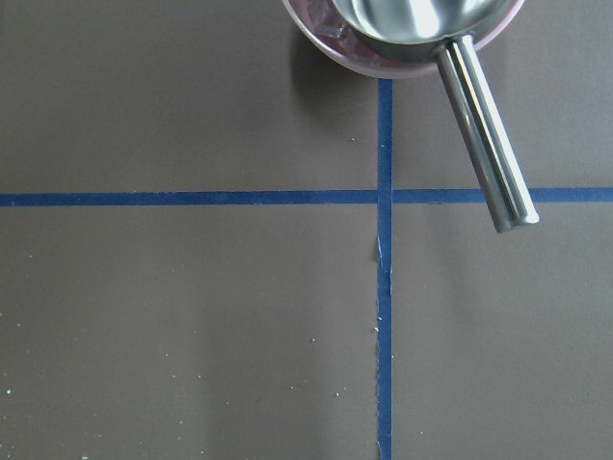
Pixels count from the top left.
[INFO] the spot at pixel (573, 316) depth value (mm): 307
[INFO] depth at the spot at pixel (152, 76) (mm): 335
[INFO] estimated depth of the spot at pixel (584, 93) (mm): 302
